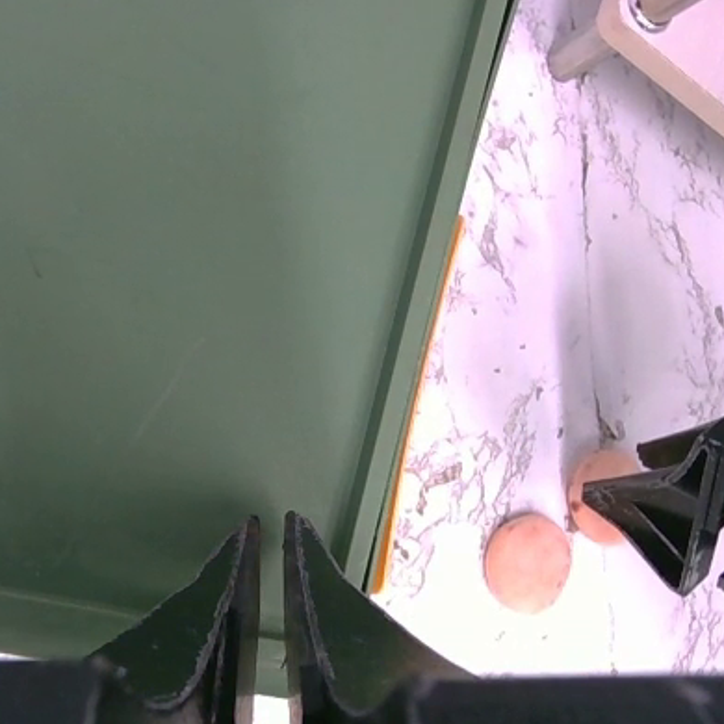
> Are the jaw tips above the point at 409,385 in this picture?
no
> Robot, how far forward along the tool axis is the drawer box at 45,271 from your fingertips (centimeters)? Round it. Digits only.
3
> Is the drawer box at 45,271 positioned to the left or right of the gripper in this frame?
left
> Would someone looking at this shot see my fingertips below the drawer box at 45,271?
yes
